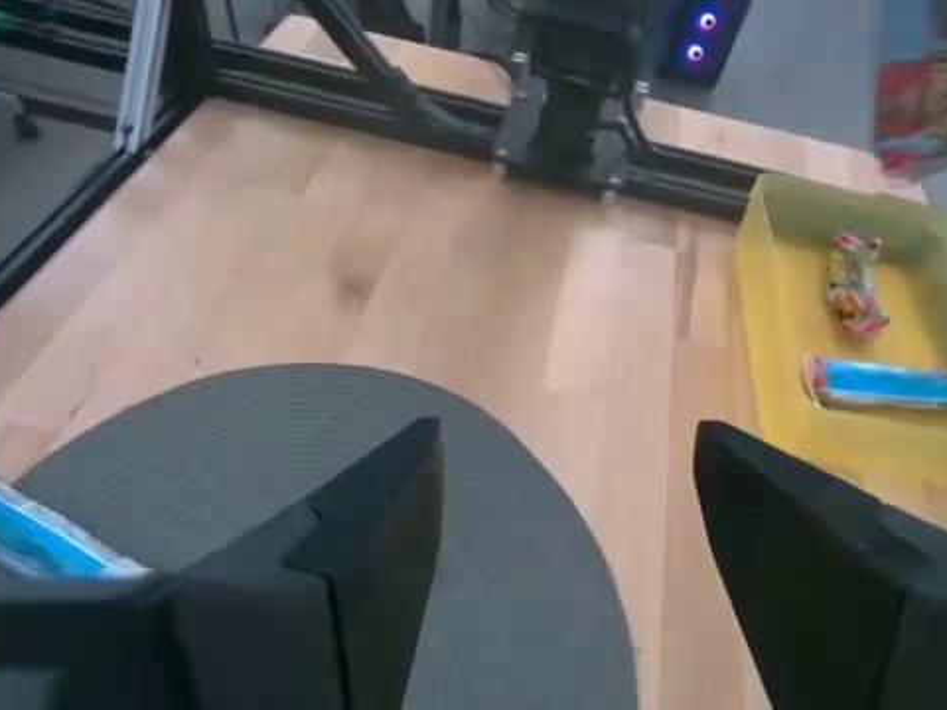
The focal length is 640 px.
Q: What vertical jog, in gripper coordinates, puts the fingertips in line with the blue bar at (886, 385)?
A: The up/down offset of the blue bar at (886, 385) from the tool axis, in the gripper frame, is 131 mm down.
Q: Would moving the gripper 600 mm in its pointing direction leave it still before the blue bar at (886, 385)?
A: No
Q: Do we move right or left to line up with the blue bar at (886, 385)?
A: Aligning the TCP with the blue bar at (886, 385) requires a shift to the right.
